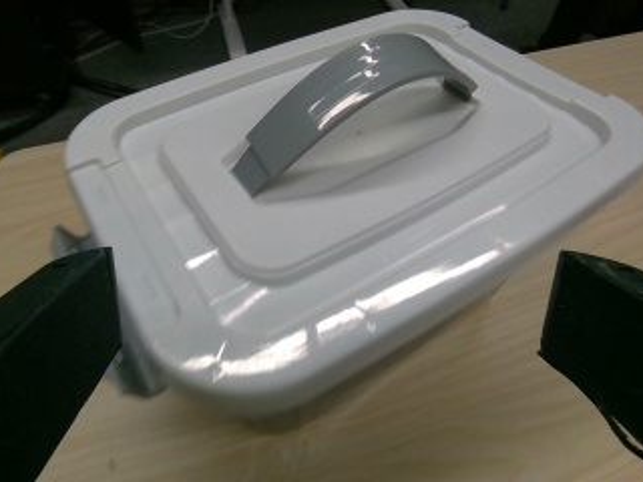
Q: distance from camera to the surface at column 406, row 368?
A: roughly 27.1 cm
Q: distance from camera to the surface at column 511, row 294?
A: roughly 30.9 cm
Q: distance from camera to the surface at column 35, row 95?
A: roughly 145.3 cm
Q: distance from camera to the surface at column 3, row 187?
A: roughly 35.5 cm
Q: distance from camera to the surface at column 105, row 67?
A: roughly 167.0 cm
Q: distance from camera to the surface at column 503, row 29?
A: roughly 194.0 cm
